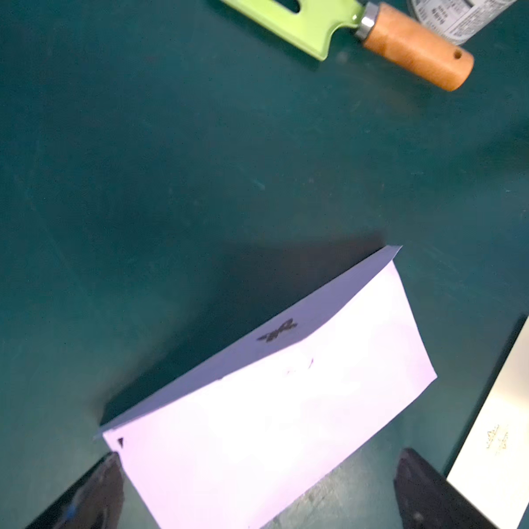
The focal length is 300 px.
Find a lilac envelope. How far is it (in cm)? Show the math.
Pixel: (267, 412)
Opposite edges: (143, 500), (416, 326)
Apparent size = √((416 - 143)² + (500 - 326)²) = 324 px
Actual size ≈ 21.8 cm
Depth = focal length × actual size / apparent size = 300 × 21.8 / 324 = 20.2 cm
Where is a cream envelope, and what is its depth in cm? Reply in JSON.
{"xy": [515, 412], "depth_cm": 27.2}
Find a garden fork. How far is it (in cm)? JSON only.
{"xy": [414, 50], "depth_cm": 19.5}
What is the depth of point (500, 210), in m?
0.259
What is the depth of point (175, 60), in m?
0.172
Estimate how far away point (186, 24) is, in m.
0.173
